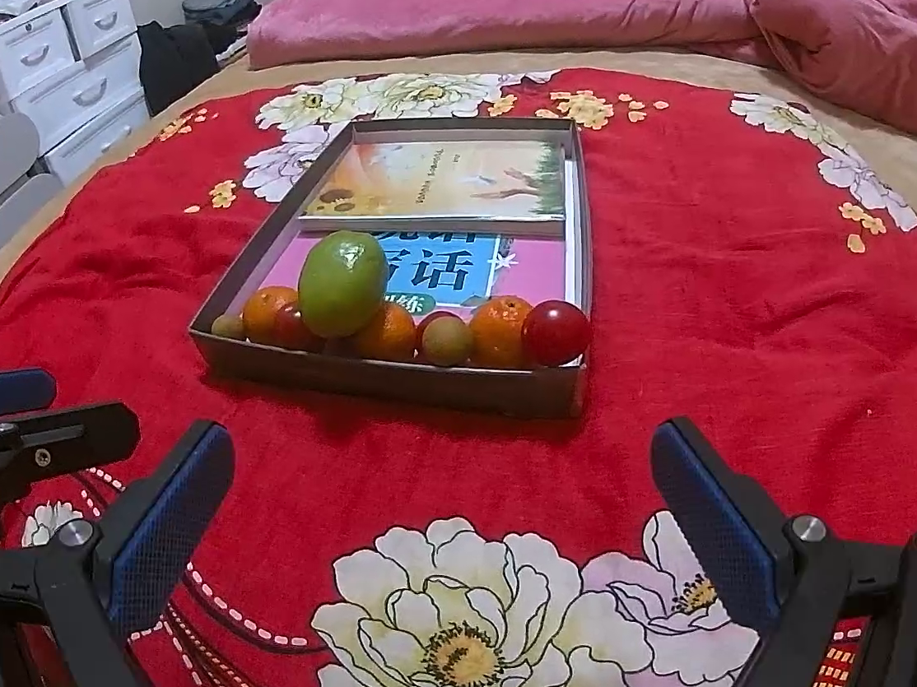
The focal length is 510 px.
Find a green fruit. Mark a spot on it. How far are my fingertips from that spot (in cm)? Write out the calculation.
Where the fingertips would meet: at (449, 415), depth ≈ 12.9 cm
Green fruit: at (343, 277), depth ≈ 23.2 cm
Ahead = object depth - fingertip depth = 23.2 - 12.9 = 10.3 cm
Right of the fingertips ≈ -4.8 cm
Down from the fingertips ≈ -3.6 cm
Total distance = √(ahead² + right² + down²) = √(10.3² + (-4.8)² + (-3.6)²) = 11.9 cm
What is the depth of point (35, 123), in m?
1.00
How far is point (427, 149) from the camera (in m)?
0.46
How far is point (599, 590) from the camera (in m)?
0.17
